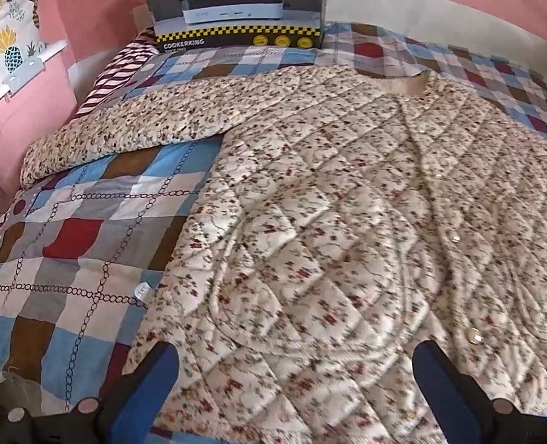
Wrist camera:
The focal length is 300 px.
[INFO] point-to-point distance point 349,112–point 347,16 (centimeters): 54.3
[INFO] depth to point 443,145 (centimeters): 35.5
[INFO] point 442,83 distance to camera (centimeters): 44.4
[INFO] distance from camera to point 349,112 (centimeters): 39.9
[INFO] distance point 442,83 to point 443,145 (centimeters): 19.4
